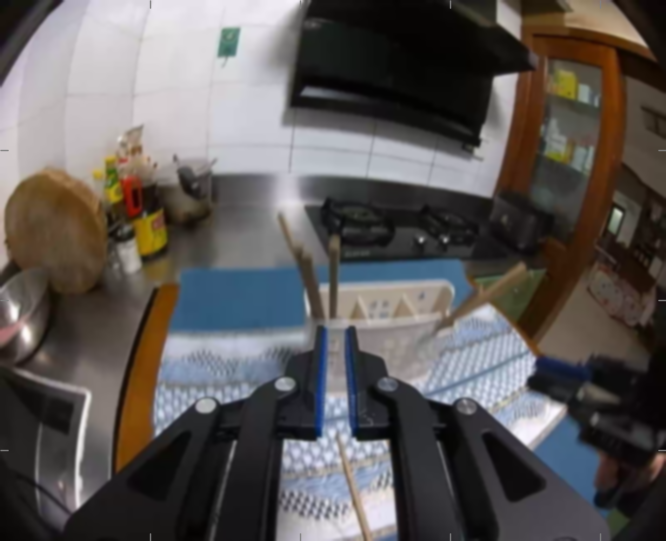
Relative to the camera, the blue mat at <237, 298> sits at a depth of 17.8 in.
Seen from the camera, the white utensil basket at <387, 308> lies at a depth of 12.9 in.
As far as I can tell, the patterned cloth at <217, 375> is 12.3 in from the camera.
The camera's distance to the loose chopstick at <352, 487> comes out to 8.3 in.
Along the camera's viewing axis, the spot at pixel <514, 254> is 36.2 in out.
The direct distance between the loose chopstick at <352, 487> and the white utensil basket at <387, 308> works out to 9.2 in.
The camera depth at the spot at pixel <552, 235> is 37.2 in.
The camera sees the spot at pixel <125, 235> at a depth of 17.7 in.
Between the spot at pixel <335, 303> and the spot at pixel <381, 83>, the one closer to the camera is the spot at pixel <335, 303>.
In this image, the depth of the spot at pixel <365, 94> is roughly 31.7 in.
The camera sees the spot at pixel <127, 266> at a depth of 18.6 in.
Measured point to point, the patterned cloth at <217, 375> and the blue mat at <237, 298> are 6.7 in apart.
